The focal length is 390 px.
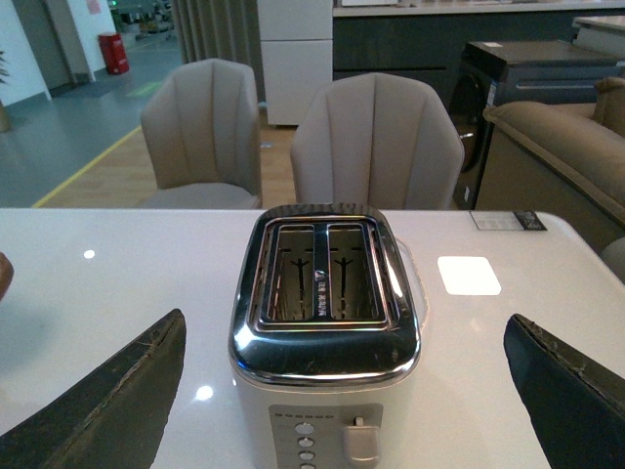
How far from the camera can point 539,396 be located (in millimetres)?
86

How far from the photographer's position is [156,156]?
4.980 ft

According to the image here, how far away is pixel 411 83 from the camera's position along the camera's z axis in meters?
1.133

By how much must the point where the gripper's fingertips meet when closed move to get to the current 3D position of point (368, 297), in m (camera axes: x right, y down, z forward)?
(0.042, 0.030, 0.250)

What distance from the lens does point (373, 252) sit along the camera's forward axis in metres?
0.389

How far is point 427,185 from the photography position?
3.781 ft

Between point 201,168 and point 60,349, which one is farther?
point 201,168

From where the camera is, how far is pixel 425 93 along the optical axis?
112.1 cm

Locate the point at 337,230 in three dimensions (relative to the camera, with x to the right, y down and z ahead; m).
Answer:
(0.027, -0.010, 0.432)

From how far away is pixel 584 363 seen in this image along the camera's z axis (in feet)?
0.258

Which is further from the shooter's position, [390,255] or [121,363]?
[390,255]

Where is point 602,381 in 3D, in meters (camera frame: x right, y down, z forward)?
(0.055, 0.027, 0.074)

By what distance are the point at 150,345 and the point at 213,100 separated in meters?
1.519

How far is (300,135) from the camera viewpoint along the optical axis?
1098 millimetres

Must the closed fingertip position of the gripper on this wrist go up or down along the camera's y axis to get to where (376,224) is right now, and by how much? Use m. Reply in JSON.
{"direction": "up", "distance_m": 0.039}

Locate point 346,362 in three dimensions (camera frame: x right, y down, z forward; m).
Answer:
(0.024, 0.089, 0.280)

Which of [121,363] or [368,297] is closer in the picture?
[121,363]

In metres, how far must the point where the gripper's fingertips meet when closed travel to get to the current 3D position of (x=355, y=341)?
0.202

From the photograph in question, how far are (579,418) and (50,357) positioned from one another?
2.040ft

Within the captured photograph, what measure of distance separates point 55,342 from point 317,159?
31.21 inches

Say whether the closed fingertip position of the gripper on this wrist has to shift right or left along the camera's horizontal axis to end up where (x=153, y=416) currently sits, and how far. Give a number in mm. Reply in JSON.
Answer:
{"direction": "left", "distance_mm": 42}

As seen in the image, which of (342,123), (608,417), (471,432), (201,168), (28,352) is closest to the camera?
(608,417)

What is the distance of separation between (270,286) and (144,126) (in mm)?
1334

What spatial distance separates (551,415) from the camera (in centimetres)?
8.3

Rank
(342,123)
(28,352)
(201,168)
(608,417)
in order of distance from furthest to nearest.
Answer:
(201,168)
(342,123)
(28,352)
(608,417)

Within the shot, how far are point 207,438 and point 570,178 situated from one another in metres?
1.285

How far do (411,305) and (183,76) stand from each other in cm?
142.5
